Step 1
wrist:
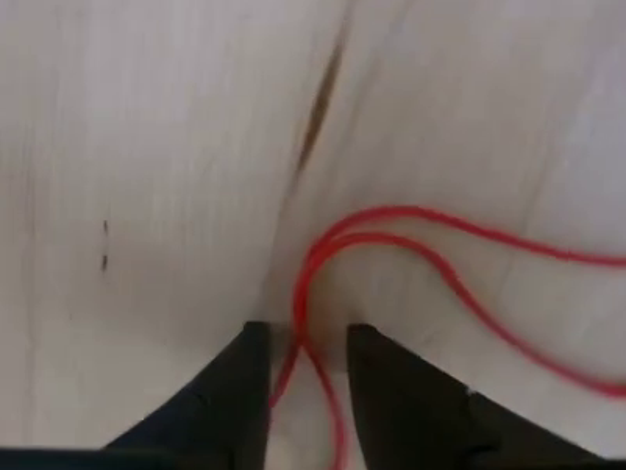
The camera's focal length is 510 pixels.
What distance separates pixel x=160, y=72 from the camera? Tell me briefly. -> Looks like 7.5 centimetres.
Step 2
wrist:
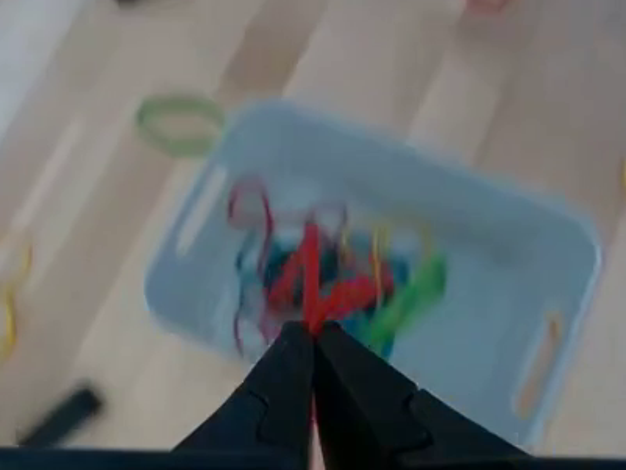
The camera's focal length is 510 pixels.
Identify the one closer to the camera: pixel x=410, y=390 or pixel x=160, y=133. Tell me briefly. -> Pixel x=410, y=390.
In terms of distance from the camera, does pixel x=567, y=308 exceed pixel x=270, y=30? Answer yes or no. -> no
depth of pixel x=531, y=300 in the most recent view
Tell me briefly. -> Maybe 28.8 centimetres.
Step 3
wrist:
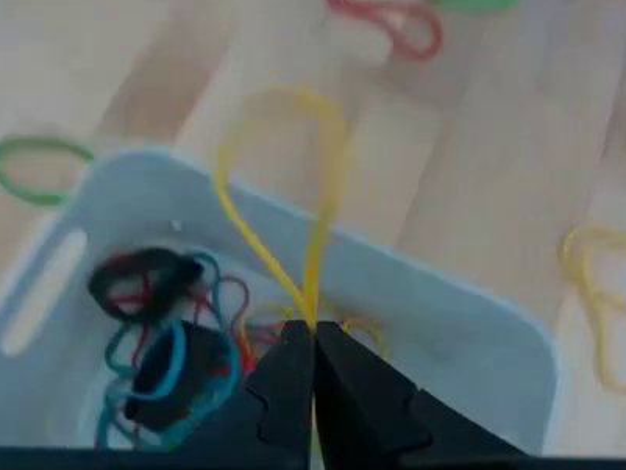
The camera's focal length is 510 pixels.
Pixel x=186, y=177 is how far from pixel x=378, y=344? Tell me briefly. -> 12.8 centimetres or so.
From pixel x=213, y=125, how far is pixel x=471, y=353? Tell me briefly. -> Best guess: 18.5 centimetres.
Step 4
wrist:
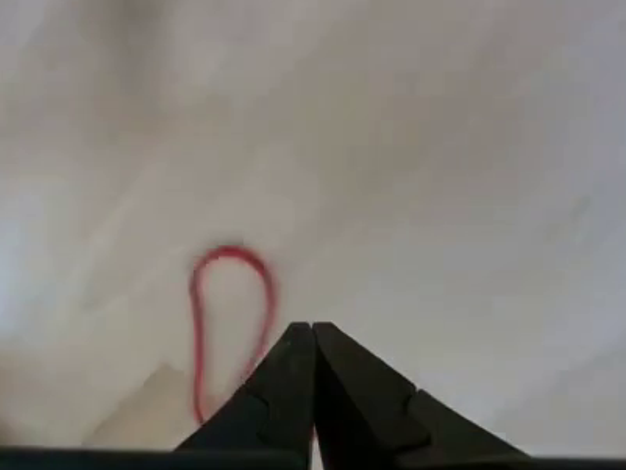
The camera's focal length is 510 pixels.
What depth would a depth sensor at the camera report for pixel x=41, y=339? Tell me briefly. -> Somewhere near 17.1 centimetres.
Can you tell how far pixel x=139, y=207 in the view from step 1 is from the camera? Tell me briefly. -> I'd estimate 7.9 centimetres.
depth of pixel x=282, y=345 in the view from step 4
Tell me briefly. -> 9.0 centimetres from the camera.
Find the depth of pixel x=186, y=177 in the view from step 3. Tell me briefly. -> Depth: 20.2 centimetres.
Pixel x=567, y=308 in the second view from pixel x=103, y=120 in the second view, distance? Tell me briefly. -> 32.0 centimetres
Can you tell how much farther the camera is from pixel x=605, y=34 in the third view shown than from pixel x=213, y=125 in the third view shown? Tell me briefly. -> Pixel x=605, y=34 in the third view shown is farther by 6.3 centimetres.
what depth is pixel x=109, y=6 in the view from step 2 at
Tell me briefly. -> 39.5 centimetres, roughly.
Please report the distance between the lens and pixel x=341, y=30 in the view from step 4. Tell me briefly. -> Maybe 12.8 centimetres.
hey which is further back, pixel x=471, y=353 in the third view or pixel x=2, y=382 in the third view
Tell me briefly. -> Pixel x=471, y=353 in the third view is more distant.
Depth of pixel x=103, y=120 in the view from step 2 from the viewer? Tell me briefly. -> 36.4 centimetres.
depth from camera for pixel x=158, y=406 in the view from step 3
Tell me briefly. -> Maybe 20.8 centimetres.
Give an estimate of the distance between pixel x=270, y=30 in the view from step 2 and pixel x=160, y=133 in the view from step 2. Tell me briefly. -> Best guess: 11.5 centimetres.
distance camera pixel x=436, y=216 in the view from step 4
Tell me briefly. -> 14.7 centimetres or so.
